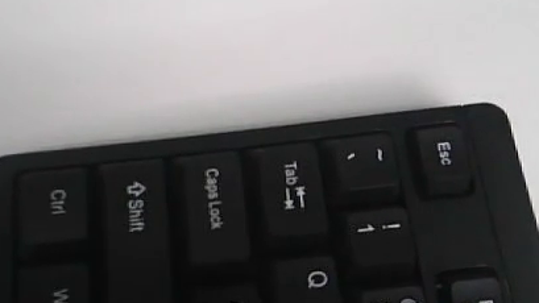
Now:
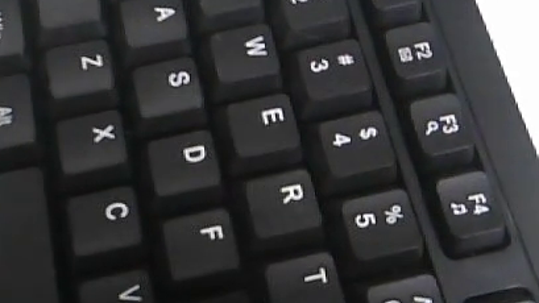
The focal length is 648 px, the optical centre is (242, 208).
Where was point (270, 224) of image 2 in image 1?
out of view
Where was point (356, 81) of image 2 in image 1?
out of view
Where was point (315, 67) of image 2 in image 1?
out of view
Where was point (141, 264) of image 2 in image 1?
out of view
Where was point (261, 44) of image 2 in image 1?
out of view
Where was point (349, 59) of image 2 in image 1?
out of view
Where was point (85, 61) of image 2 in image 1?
out of view
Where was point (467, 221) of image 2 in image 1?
out of view
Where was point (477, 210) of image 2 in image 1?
out of view
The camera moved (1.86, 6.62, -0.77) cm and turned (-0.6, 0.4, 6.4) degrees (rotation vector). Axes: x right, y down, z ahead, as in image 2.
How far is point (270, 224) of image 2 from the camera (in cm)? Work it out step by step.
Same point in image 1: out of view, so can't triangulate
Depth ≈ 13.3 cm
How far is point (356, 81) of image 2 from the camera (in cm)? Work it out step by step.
Same point in image 1: out of view, so can't triangulate
Depth ≈ 14.3 cm
